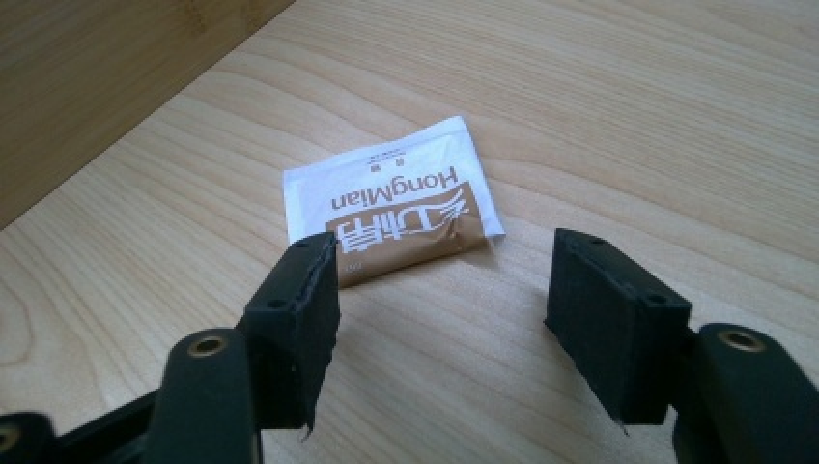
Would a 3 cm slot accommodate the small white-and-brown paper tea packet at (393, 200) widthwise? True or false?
False
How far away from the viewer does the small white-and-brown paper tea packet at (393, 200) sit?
I'd estimate 0.124 m.
